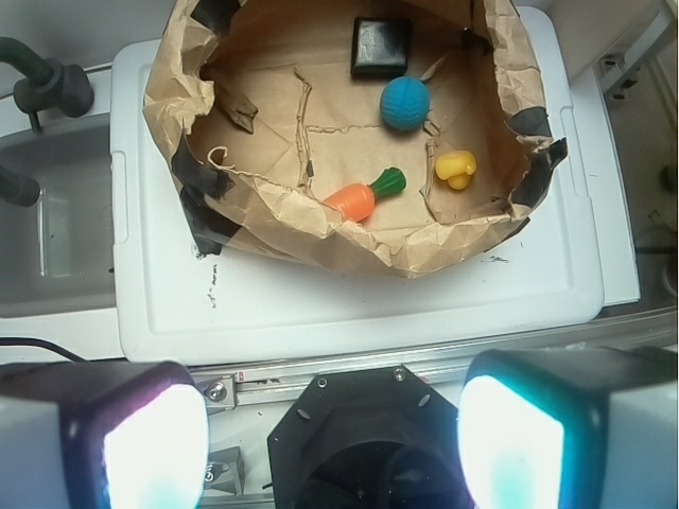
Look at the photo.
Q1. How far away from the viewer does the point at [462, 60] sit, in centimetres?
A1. It's roughly 28.7 centimetres from the lens.

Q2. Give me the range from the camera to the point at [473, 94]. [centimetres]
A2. Depth: 28.6 centimetres.

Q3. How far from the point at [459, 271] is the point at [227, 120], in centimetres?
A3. Just about 24.3 centimetres.

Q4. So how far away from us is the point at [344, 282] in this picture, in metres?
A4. That's 0.298 metres.

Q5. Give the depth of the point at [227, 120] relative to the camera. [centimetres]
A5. Depth: 30.8 centimetres.

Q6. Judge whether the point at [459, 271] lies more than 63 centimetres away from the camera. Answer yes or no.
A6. no

